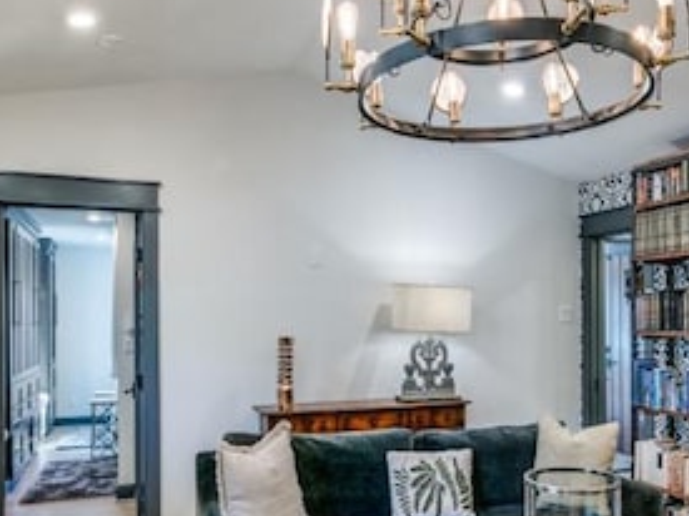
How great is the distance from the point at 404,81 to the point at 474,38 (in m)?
2.82

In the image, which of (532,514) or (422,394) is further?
(422,394)

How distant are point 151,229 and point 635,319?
3153 millimetres

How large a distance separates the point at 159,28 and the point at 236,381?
216 centimetres

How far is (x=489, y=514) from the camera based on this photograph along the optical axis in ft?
10.9

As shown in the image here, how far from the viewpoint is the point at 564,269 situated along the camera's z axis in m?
5.57

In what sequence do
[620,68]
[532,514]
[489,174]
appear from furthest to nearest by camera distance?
[489,174] → [620,68] → [532,514]

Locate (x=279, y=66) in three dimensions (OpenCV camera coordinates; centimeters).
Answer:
(-39, -120, 478)

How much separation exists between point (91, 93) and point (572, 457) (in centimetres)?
347

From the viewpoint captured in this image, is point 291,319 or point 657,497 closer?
point 657,497

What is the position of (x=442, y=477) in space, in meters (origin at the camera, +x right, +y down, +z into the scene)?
(0.47, 1.04, 3.28)

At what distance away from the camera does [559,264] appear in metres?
5.57

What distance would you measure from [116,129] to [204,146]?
53 centimetres

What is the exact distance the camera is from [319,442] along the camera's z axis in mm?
3406

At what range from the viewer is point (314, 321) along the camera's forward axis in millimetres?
4909

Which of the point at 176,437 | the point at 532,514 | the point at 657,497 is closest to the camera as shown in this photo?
the point at 532,514

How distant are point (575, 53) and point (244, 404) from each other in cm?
288

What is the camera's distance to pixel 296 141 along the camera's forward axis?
16.3ft

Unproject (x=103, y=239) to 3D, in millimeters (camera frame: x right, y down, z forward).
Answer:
(-3177, -203, 9979)

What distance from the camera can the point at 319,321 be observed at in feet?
16.1

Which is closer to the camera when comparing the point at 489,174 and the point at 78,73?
the point at 78,73

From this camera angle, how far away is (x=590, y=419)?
214 inches

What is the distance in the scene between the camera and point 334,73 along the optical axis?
469 centimetres
